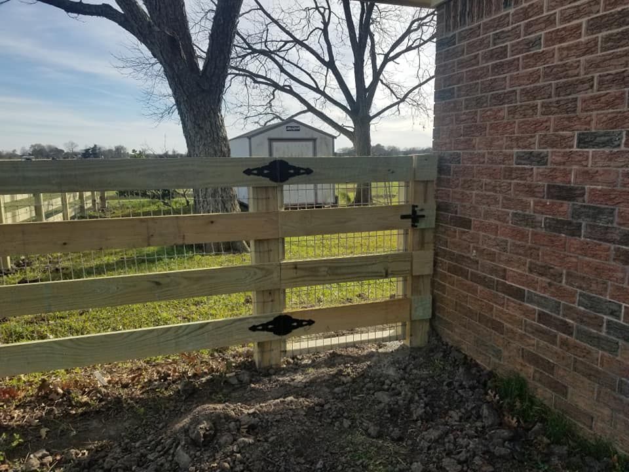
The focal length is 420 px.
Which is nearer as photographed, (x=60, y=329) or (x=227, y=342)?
(x=227, y=342)

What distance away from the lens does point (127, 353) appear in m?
2.64

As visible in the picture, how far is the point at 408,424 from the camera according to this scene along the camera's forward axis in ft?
7.88

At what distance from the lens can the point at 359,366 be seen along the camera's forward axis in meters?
3.03

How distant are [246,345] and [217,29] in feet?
16.5

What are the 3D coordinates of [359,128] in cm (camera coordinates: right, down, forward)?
(167, -399, 1580)

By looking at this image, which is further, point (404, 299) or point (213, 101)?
point (213, 101)

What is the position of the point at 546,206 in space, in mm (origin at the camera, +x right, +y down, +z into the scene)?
(1296, -167, 2373)

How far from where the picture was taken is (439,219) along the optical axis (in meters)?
3.25

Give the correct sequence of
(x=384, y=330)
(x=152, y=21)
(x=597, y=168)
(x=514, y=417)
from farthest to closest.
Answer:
(x=152, y=21)
(x=384, y=330)
(x=514, y=417)
(x=597, y=168)

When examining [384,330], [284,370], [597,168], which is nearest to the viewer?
[597,168]

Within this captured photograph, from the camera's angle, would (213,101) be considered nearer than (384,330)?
No

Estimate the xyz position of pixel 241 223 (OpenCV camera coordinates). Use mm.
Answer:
(-466, -82, 2707)

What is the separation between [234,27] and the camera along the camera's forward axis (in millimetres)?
6496

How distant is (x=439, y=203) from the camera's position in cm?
324

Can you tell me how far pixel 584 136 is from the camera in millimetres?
2133

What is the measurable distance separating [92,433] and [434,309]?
8.15ft

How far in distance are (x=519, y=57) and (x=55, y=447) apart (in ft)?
11.2

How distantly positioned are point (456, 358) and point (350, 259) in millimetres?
1052

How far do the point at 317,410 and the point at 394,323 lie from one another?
3.59ft

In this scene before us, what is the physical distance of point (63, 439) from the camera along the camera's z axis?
7.72 feet

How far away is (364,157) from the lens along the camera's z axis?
298 cm

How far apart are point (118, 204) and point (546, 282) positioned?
8.70ft
